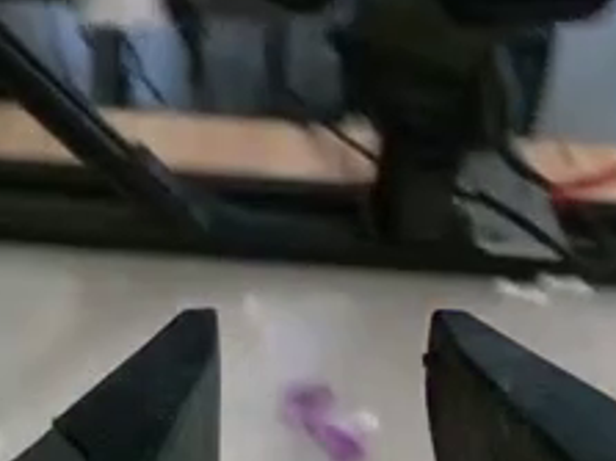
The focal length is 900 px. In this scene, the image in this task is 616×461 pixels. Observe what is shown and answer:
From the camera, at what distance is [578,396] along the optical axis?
8.4cm

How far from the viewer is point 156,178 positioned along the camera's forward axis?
504mm

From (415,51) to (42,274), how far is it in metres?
0.235

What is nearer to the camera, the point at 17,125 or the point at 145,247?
the point at 145,247

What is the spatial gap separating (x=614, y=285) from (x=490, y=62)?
0.516ft

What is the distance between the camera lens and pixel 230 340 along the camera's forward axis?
46.0cm

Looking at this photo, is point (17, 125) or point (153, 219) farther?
point (17, 125)

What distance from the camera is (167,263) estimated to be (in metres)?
0.514

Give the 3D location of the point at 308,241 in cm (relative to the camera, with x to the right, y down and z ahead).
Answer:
(-0.1, 0.6, 51.6)

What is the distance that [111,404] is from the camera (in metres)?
0.079

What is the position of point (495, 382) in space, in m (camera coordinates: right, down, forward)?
(0.018, 0.014, 0.087)

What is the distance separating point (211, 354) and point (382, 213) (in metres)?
0.430

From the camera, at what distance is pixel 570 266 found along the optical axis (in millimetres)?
518

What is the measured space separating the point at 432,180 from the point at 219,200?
0.127 metres

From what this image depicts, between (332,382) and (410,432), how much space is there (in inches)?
1.81

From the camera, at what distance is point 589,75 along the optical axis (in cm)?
298.3

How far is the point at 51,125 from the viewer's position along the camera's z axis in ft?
1.585

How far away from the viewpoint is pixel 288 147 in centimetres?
62.7

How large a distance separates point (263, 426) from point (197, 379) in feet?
1.095

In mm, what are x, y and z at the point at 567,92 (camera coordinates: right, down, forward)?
(803, -431, 2832)
